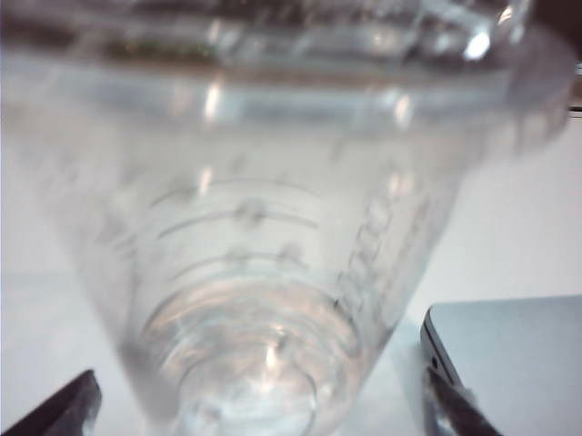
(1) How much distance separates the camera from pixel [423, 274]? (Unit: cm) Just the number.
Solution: 23.7
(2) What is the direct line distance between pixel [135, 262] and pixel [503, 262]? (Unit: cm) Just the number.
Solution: 21.5
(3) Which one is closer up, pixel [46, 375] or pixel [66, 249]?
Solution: pixel [46, 375]
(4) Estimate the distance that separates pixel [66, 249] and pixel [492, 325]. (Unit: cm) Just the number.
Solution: 21.7
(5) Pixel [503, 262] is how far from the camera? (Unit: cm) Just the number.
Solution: 25.5
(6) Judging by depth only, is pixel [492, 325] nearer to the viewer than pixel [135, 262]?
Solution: Yes
